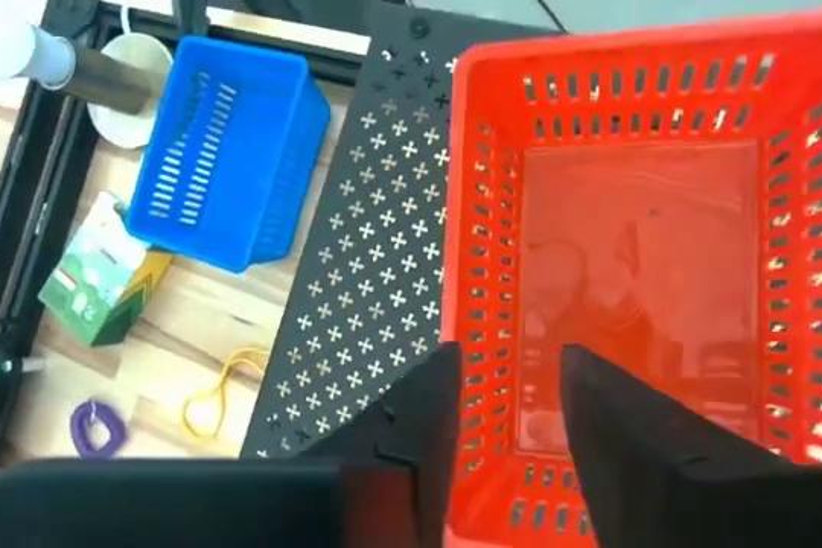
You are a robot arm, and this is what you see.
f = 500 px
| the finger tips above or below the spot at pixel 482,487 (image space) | above |
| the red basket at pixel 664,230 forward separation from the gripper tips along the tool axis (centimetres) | 7.3 |
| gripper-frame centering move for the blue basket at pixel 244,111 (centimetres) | left 19.8; up 4.1 |
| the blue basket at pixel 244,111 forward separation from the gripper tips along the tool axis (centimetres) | 32.7 |
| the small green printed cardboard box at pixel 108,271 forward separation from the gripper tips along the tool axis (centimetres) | 27.8 |
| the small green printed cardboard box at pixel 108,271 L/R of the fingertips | left |
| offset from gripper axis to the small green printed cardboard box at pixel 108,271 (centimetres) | left 30.7; down 8.0 |
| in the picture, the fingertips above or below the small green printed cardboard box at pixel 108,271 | below |
